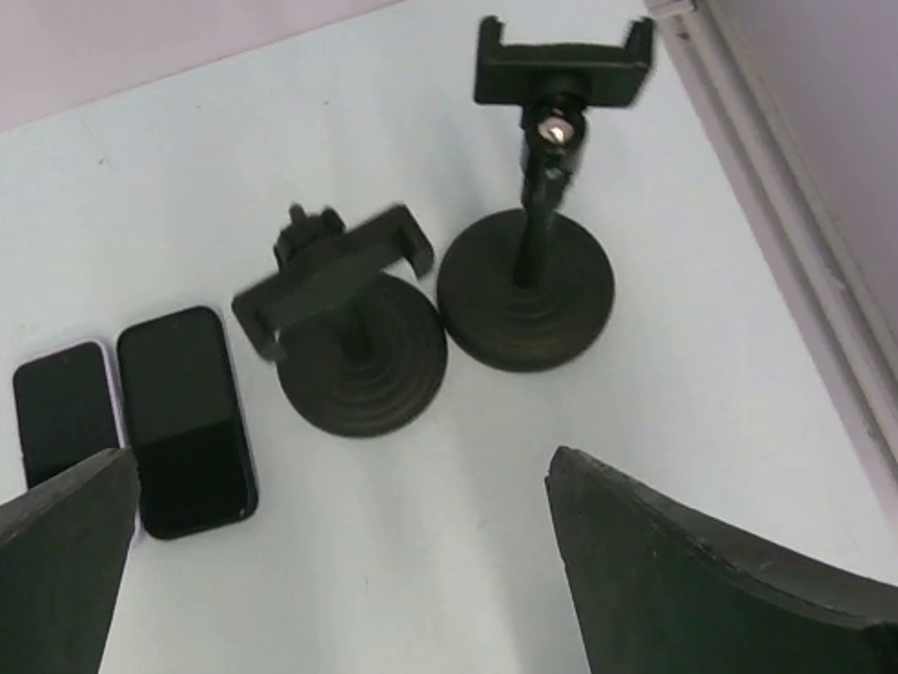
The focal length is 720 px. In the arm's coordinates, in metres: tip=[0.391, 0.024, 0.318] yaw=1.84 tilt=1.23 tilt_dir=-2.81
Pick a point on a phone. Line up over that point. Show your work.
Phone: pixel (183, 410)
Going straight down, the gripper lands at: (435, 571)
Offset right in the picture ≈ -0.161 m
Offset up in the picture ≈ 0.105 m
Picture right, in the arm's axes = (cos(yaw), sin(yaw)) = (cos(1.84), sin(1.84)) = (-0.266, 0.964)
Picture up, in the arm's axes = (-sin(yaw), cos(yaw)) = (-0.964, -0.266)
Move = offset right · picture right + offset up · picture up = -0.161 · (-0.266, 0.964) + 0.105 · (-0.964, -0.266) = (-0.058, -0.183) m
Goal = tip + move = (0.391, 0.024) + (-0.058, -0.183) = (0.333, -0.159) m
Length of the move = √((-0.058)² + (-0.183)²) = 0.192 m
Already lined up (within 0.02 m)? 0.192 ≥ 0.02, so no
